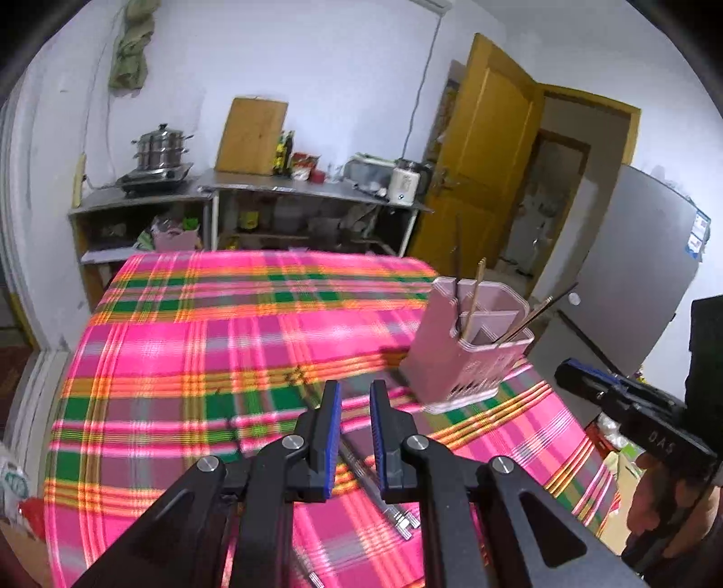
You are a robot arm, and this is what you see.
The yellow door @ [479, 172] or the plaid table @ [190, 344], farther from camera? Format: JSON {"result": "yellow door"}
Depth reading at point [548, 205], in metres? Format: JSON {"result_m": 3.069}
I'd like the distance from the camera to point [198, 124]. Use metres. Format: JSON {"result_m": 1.051}
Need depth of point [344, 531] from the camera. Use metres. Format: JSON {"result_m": 0.195}
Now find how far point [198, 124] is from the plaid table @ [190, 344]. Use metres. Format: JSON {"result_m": 1.456}
